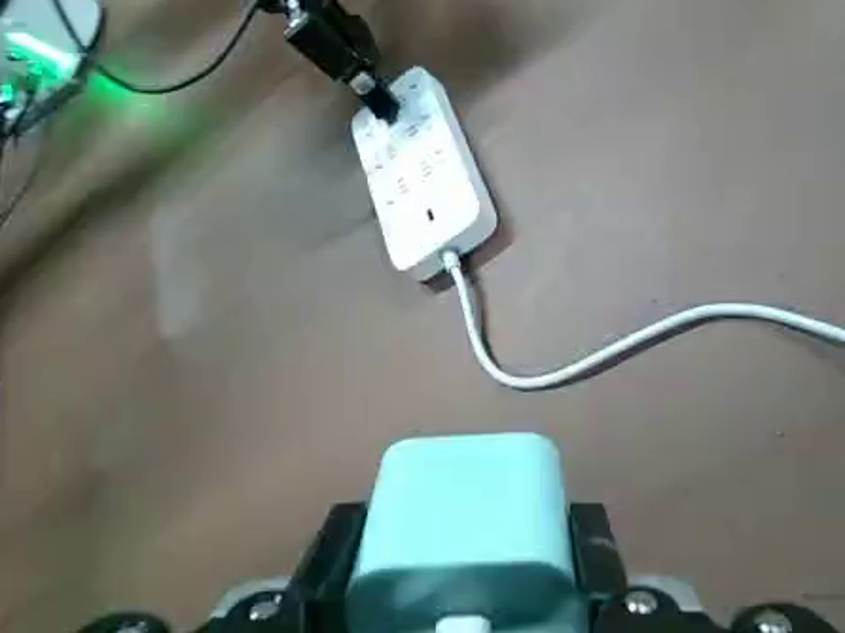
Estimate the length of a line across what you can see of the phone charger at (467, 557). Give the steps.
Actual size ≈ 3.8 cm
Endpoints: (354, 562), (572, 553)
Size in pixels = sqrt((572 - 354)^2 + (562 - 553)^2) = 218 px
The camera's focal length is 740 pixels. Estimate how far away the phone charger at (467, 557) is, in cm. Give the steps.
Distance = focal length * actual size / size in pixels = 740 * 3.8 / 218 = 12.9 cm
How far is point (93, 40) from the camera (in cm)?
105.5
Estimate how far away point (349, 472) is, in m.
0.569
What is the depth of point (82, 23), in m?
1.049
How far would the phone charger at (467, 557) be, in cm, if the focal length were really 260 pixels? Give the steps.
Distance = focal length * actual size / size in pixels = 260 * 3.8 / 218 = 4.5 cm
